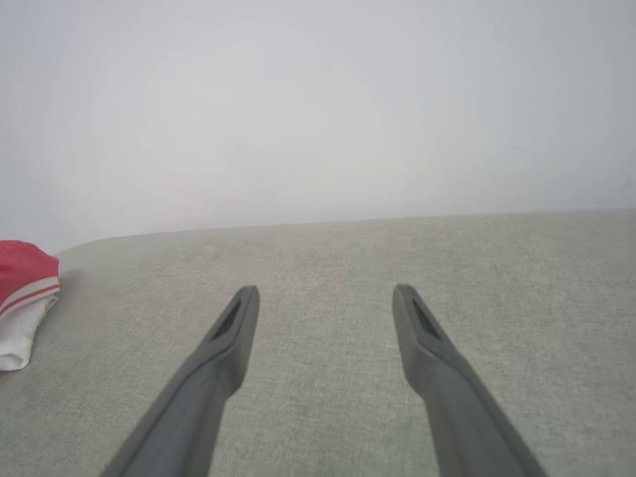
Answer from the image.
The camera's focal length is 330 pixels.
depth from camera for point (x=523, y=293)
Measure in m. 0.213 metres
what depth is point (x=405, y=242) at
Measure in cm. 29.5 centimetres
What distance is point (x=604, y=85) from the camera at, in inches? 14.0 inches
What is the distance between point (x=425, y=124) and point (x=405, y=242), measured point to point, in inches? 8.2 inches
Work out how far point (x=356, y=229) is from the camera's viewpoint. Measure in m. 0.338 metres
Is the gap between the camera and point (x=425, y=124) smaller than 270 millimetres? no
